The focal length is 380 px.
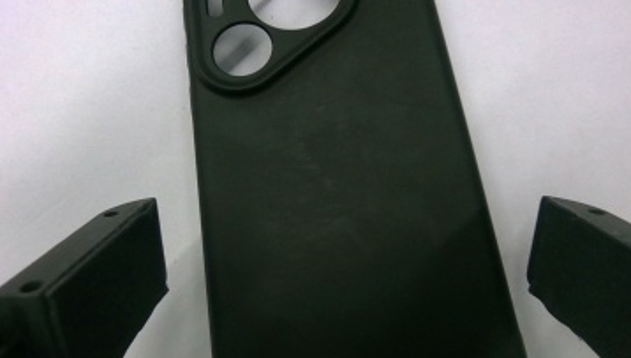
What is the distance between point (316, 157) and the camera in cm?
10.9

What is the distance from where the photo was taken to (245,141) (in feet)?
0.36

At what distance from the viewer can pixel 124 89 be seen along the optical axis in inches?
5.03

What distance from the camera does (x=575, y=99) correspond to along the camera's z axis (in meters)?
0.12

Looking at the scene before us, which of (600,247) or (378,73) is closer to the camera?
(600,247)

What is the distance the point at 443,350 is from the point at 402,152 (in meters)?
0.05

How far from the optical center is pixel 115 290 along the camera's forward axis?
0.07 metres

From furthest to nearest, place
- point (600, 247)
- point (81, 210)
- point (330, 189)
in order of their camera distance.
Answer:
point (81, 210) → point (330, 189) → point (600, 247)

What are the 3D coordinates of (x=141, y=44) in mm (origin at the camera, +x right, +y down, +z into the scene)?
(-60, -46, 132)

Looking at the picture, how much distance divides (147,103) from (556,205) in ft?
0.39

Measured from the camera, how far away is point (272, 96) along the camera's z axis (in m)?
0.11

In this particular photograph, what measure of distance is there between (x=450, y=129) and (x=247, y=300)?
7.1 centimetres

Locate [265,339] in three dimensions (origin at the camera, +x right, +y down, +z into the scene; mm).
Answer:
(-11, 36, 86)

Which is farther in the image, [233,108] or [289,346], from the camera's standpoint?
[233,108]

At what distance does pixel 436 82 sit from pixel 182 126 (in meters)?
0.08

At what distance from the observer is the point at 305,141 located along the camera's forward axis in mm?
110

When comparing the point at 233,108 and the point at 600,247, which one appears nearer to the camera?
the point at 600,247

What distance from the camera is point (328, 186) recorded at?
101 mm

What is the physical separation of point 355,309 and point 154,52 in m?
0.11

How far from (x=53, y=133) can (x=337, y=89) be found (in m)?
0.09

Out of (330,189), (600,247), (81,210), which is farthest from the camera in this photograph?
(81,210)

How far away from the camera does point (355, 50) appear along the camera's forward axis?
116 millimetres

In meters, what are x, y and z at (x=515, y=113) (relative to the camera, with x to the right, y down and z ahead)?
(0.062, -0.020, 0.119)
